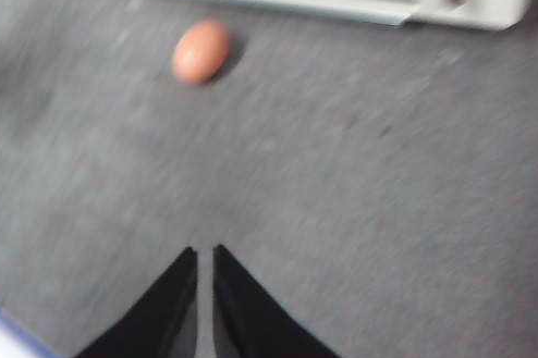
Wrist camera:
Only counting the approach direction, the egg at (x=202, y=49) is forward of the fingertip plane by 314 mm.
